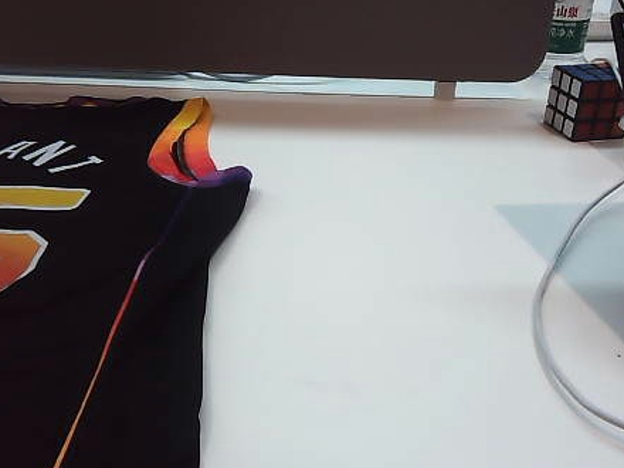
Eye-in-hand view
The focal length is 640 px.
[request] Report the depth difference of pixel x=529, y=333 with respect to pixel x=355, y=406.
[reply] 4.9 centimetres
[request] How far away from the viewer does pixel x=436, y=299 sit?
[reply] 38.6 centimetres
[request] quick check: pixel x=448, y=193 or the basketball jersey @ x=17, y=343 closer to cam?
[reply] the basketball jersey @ x=17, y=343
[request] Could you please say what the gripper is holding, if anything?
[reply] The gripper doesn't appear to be holding anything in view.
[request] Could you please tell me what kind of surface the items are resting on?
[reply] They are resting on a smooth white tabletop.
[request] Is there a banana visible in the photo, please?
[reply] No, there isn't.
[request] is pixel x=396, y=387 more distant from the lens than pixel x=507, y=17
[reply] no
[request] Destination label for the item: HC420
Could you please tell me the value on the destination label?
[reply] HC420
